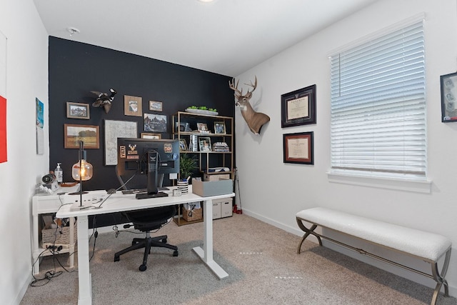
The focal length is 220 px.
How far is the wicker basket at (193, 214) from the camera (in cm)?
364.1
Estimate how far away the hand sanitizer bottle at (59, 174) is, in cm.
284.0
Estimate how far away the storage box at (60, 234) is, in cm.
223.1
